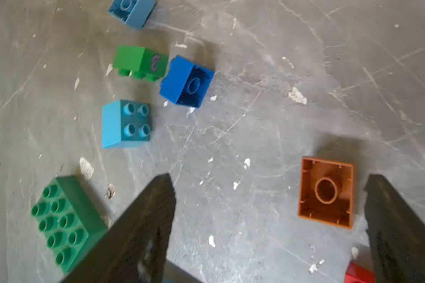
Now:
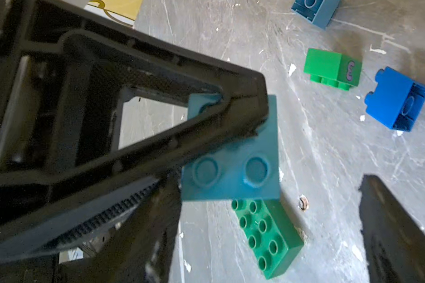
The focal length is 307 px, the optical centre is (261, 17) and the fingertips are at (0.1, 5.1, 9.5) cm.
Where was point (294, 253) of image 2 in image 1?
[95, 238]
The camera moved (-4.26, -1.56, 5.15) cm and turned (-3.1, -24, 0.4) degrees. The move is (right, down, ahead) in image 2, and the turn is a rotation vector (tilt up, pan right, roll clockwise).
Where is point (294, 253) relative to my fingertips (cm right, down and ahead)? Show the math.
Same point in image 1: (95, 238)
Lens distortion: small
Corrected for the turn = (95, 238) rotated by (3.1, 24, -0.4) degrees = (241, 191)
Disparity in y = 191 - 253 = -62 px
Pixels from centre = 191 - 17 = 174 px
Depth = (focal length × move down - pixels from centre × move ahead) / disparity = (307 × (-1.56) - 174 × 5.15) / (-62) = (-478.92 - 896.1) / (-62) = -1375.02 / (-62) = 22.2 cm
Right of the camera ≈ 2.3 cm
Down from the camera ≈ 15.9 cm
Offset = (right, down, depth) - fingertips = (2.3, 15.9, 22.2) - (0.1, 5.1, 9.5) = (2.2, 10.8, 12.7) cm
Would closing now pinch that exact spot? no
